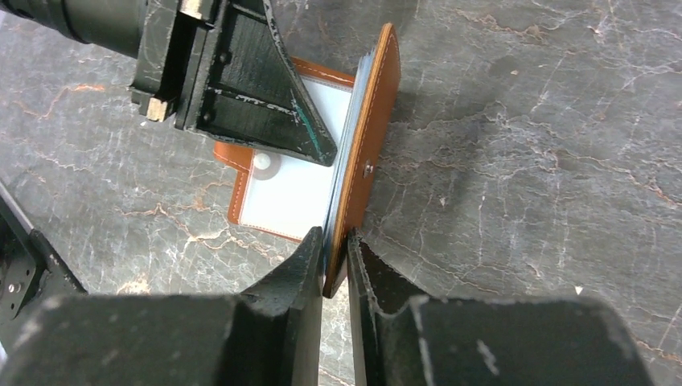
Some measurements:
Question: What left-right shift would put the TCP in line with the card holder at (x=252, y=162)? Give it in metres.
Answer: left by 0.050

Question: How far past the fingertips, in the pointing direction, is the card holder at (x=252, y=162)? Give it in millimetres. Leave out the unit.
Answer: 63

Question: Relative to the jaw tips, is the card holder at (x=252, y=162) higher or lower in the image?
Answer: higher

